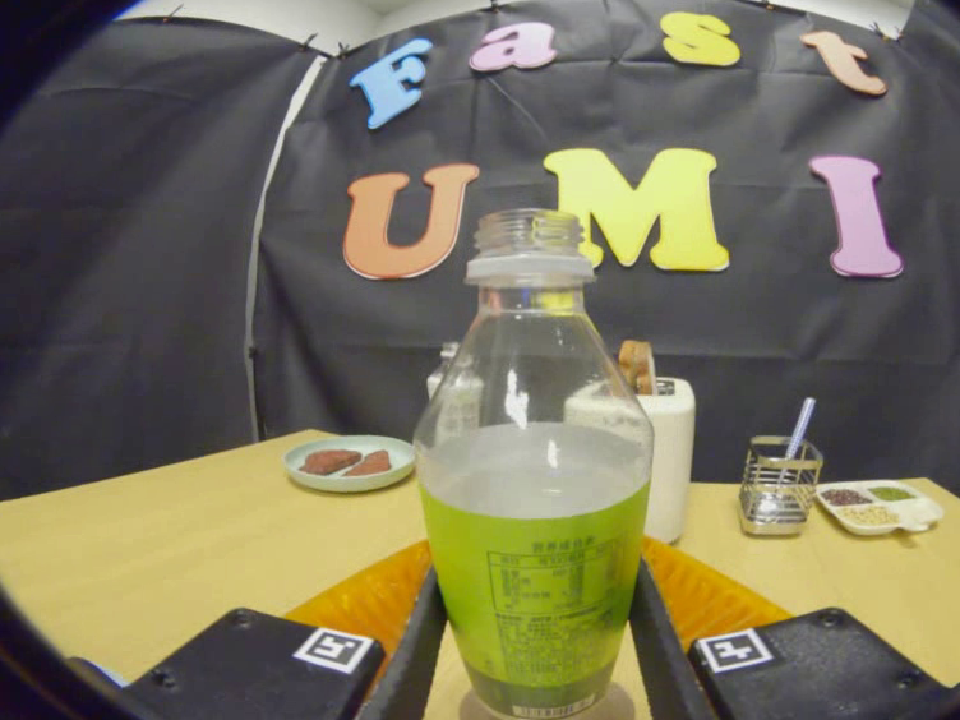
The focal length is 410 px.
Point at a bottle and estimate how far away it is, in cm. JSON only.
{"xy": [534, 478], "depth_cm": 9.0}
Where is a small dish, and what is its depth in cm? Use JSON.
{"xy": [358, 443], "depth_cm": 61.3}
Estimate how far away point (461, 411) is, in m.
0.098
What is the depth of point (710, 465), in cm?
63.7
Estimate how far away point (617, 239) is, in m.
0.669
